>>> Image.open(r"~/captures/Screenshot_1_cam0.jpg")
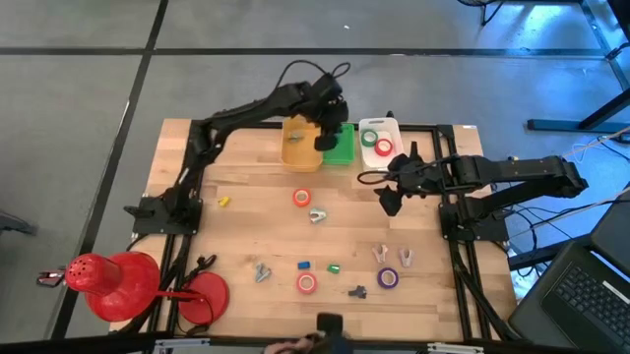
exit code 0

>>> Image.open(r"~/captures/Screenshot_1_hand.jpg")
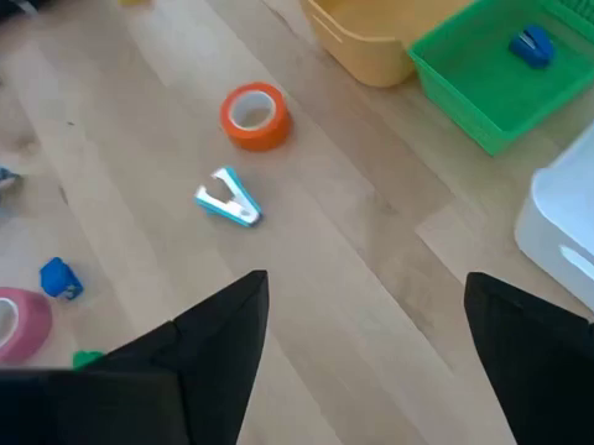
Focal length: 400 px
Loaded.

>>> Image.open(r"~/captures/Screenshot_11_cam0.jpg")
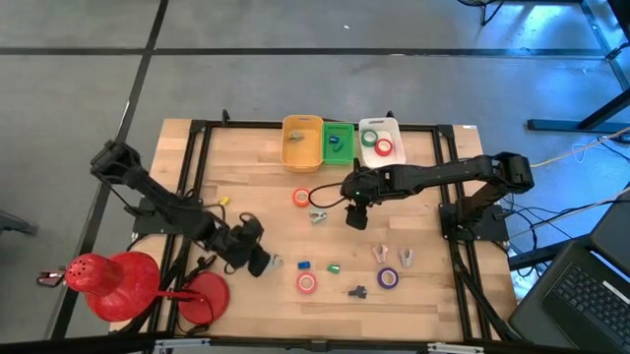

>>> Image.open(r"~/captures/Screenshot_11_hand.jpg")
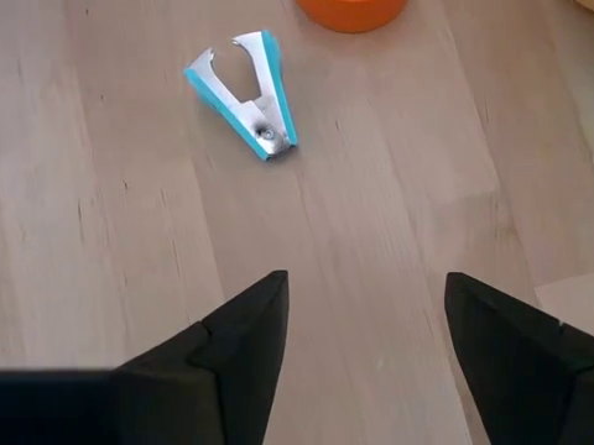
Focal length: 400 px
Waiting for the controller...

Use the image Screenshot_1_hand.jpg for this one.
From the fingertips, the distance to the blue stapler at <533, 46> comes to 13.2 inches.
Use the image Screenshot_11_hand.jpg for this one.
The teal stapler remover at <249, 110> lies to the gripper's left.
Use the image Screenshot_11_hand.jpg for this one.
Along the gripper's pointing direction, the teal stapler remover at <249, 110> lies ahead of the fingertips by 3.6 inches.
